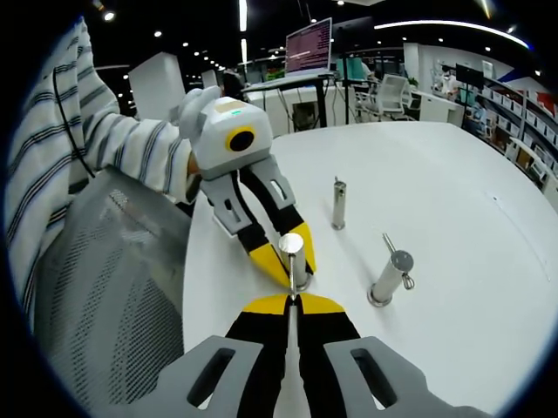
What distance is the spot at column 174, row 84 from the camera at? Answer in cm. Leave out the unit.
278.7
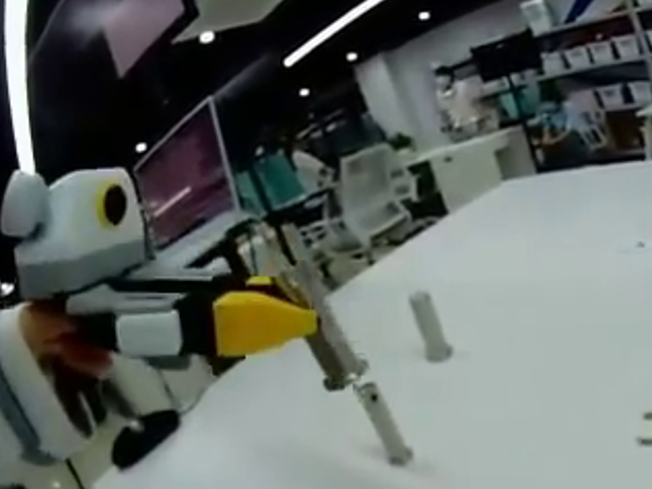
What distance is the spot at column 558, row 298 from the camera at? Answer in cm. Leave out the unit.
39.6
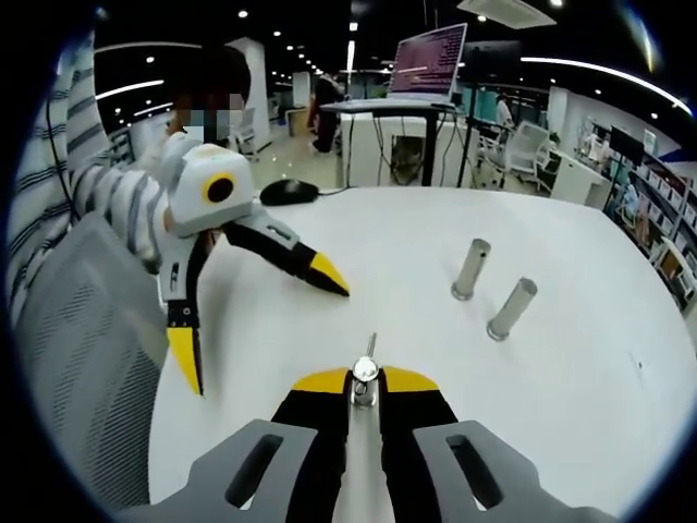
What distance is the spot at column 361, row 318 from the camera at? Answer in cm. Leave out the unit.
20.8
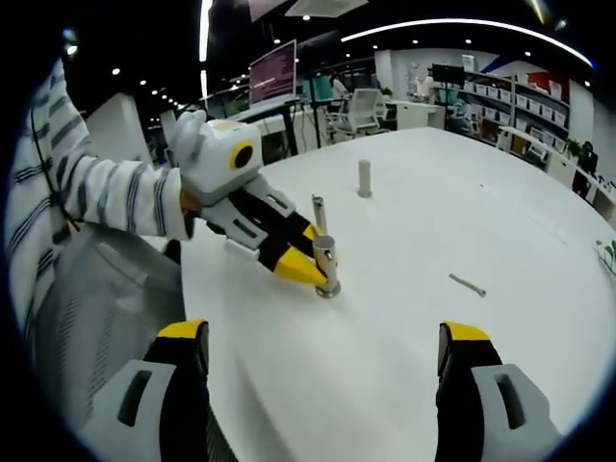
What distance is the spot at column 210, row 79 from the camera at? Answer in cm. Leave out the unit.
364.9
